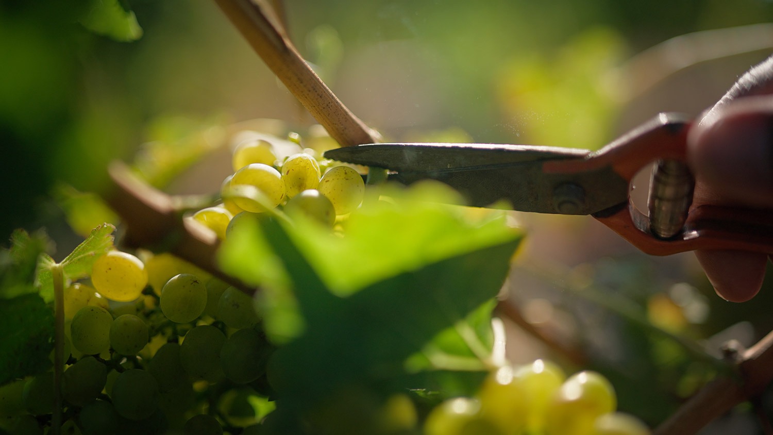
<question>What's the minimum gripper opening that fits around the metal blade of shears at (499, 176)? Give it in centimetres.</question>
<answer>~1.6 cm</answer>
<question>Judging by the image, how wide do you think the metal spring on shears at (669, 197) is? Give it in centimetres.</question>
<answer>~1.1 cm</answer>
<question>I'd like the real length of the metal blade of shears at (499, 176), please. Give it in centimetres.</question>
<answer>~8.1 cm</answer>
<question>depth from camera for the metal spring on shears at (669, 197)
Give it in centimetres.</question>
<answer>~15.5 cm</answer>
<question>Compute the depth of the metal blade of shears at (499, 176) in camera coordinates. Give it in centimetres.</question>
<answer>~16.6 cm</answer>
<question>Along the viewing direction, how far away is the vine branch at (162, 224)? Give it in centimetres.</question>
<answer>~15.2 cm</answer>
